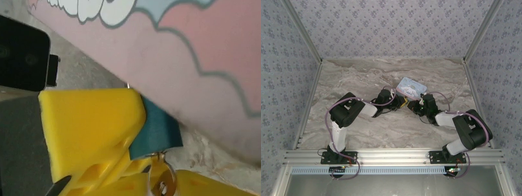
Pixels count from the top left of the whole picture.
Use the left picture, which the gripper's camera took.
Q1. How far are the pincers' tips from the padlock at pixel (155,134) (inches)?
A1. About 0.8 inches

